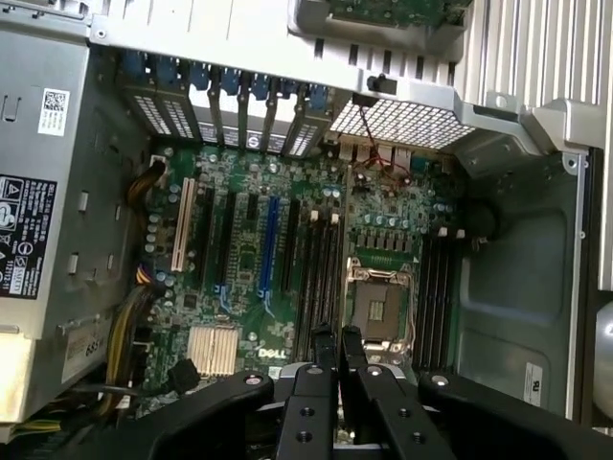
Where along the depth axis is the spot at pixel <14, 199>, counting from the camera?
About 19.9 cm
depth of the spot at pixel <72, 260>
About 22.4 cm
What's the distance to the spot at pixel <98, 119> from the camera position?
About 23.5 cm
Between the spot at pixel <146, 270> and the spot at pixel <35, 197>, which is further from where the shot was taken?
The spot at pixel <146, 270>
